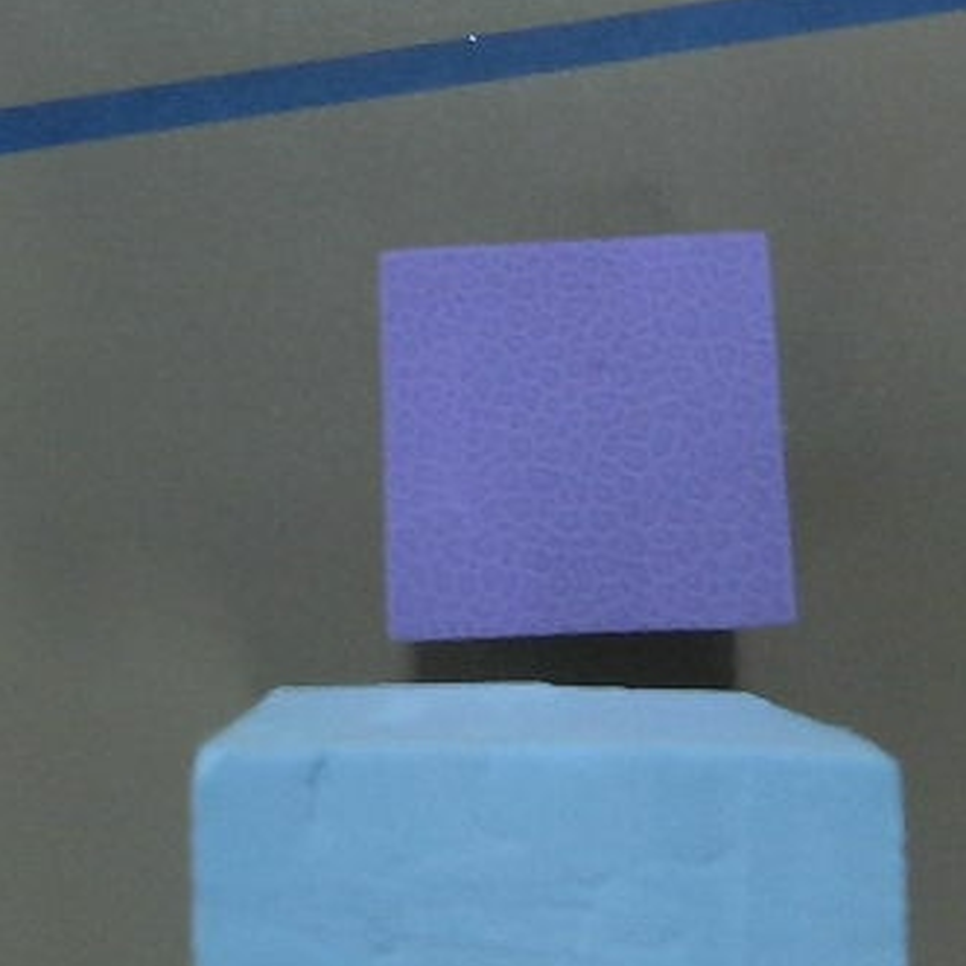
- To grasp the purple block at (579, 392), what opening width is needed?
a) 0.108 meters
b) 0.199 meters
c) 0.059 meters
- c
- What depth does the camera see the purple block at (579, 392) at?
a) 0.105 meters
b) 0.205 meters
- b
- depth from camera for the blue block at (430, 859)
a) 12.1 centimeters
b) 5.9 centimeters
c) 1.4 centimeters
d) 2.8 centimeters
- a
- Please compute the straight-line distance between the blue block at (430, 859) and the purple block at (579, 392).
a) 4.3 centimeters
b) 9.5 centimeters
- b
